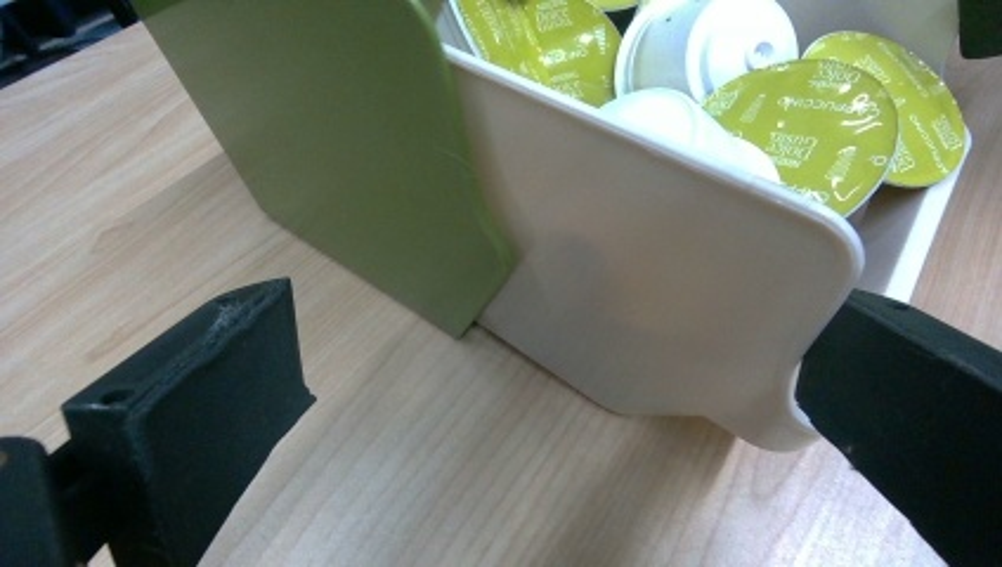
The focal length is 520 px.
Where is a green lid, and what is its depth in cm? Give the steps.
Pixel: (809, 109)
Opposite edges: (764, 69), (880, 180)
Size in pixels = sqrt((880 - 764)**2 + (180 - 69)**2) = 161 px
Actual size ~ 4.3 cm
Depth = focal length * actual size / size in pixels = 520 * 4.3 / 161 = 13.9 cm
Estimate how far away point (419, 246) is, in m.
0.15
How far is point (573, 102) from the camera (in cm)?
7.7
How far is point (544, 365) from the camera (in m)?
0.17
